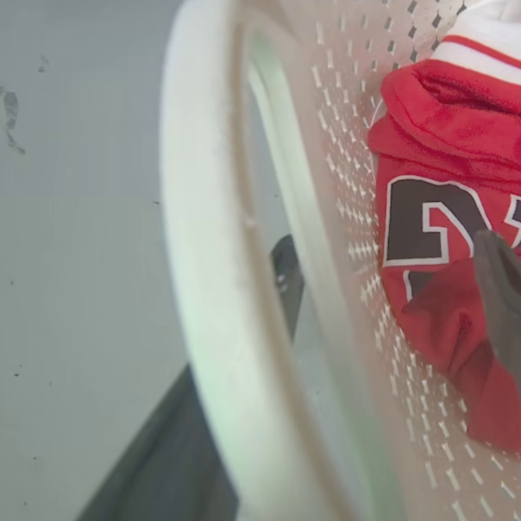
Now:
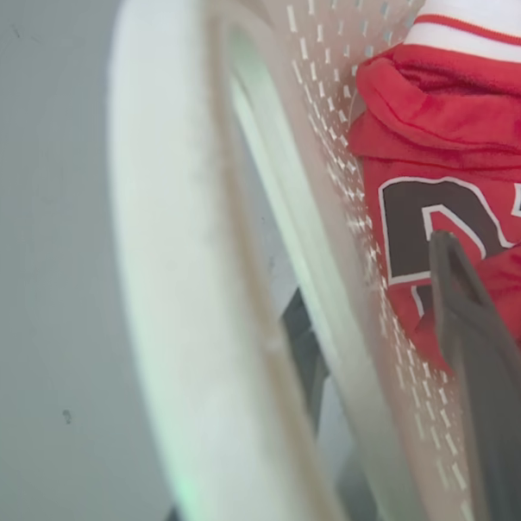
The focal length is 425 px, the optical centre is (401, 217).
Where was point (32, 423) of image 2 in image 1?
out of view
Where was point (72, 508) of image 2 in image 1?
out of view
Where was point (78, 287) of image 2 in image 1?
out of view
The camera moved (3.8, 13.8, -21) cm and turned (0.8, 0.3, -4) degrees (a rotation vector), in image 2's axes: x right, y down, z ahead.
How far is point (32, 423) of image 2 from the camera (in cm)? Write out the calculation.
Same point in image 1: out of view, so can't triangulate
Depth by eye ≈ 41.8 cm
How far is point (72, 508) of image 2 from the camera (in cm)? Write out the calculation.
Same point in image 1: out of view, so can't triangulate
Depth by eye ≈ 41.3 cm
